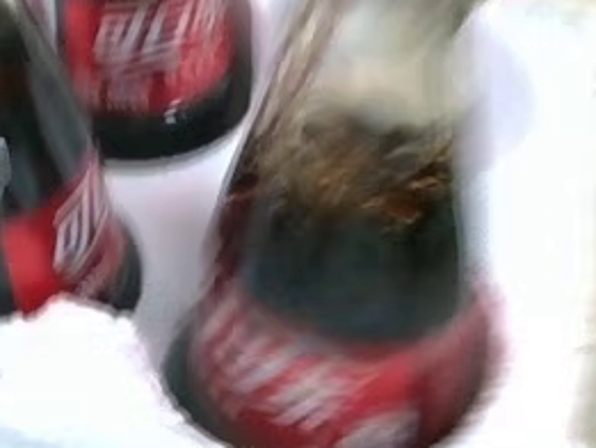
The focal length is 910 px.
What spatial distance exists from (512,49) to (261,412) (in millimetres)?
127

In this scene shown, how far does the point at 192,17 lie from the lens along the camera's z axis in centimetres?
22.6

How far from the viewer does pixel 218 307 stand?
0.161 metres

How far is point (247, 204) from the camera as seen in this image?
151 mm

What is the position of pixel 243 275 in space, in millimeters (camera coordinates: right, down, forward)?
(-9, 8, 154)

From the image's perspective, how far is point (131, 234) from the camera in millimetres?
208

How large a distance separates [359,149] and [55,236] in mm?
67

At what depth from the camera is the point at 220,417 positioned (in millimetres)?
164

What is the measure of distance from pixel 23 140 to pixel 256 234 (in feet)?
0.165

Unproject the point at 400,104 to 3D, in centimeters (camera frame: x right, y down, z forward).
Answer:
(1.6, -1.9, 14.0)

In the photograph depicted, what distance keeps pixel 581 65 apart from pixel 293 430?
0.122 m

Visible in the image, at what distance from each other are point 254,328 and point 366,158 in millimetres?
35

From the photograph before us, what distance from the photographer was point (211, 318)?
16.2 centimetres

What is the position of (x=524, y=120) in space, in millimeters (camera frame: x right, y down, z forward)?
(54, -25, 218)

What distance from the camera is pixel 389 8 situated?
0.129 meters

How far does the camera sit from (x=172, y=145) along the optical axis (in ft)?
0.780

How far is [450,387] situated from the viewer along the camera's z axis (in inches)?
6.50
